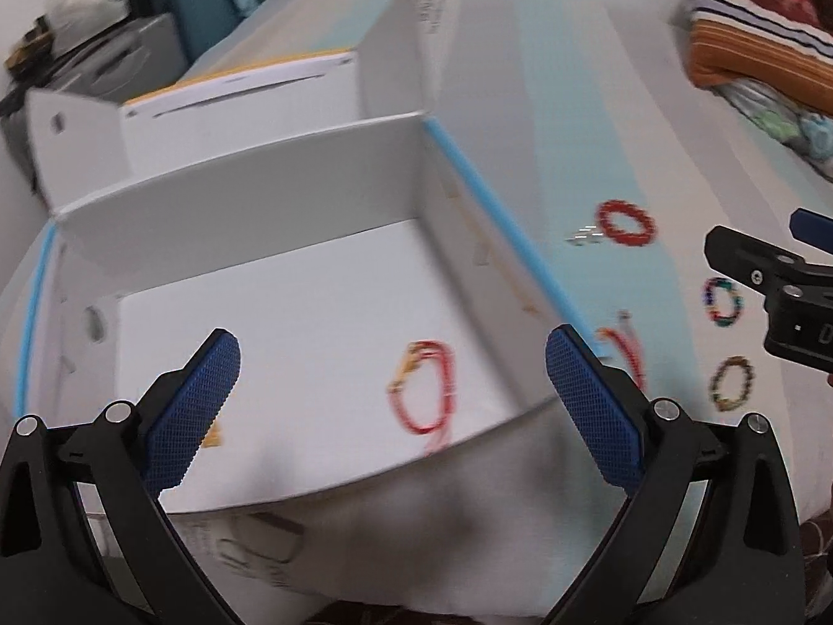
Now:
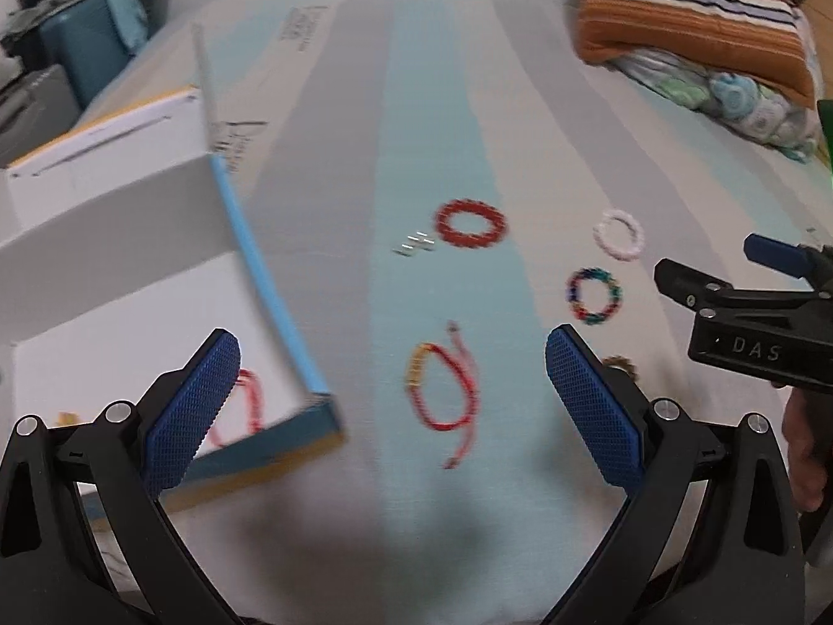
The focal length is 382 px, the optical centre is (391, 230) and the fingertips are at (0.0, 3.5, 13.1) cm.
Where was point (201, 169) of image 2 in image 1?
[409, 130]
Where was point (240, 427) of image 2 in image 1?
[430, 402]
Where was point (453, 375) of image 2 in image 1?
[626, 358]
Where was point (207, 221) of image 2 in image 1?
[391, 185]
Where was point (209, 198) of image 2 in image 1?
[407, 162]
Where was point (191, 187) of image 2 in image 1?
[387, 147]
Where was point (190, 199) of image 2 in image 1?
[378, 161]
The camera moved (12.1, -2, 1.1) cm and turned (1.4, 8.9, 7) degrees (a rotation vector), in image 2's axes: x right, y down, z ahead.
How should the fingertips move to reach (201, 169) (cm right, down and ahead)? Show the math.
Match in image 1: (409, 130)
Lens distortion: too large to triangulate
Estimated depth ≈ 29.5 cm
Right of the camera ≈ -16.2 cm
Down from the camera ≈ -5.2 cm
Offset = (right, down, depth) − fingertips = (-16.2, -5.2, 29.5) − (0.0, 3.5, 13.1) = (-16.2, -8.7, 16.4) cm
Between the fingers? no
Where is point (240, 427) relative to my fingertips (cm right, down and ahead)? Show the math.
Match in image 1: (430, 402)
Lens distortion: too large to triangulate
Estimated depth ≈ 24.9 cm
Right of the camera ≈ -11.6 cm
Down from the camera ≈ 15.1 cm
Offset = (right, down, depth) − fingertips = (-11.6, 15.1, 24.9) − (0.0, 3.5, 13.1) = (-11.6, 11.6, 11.8) cm
Between the fingers? no
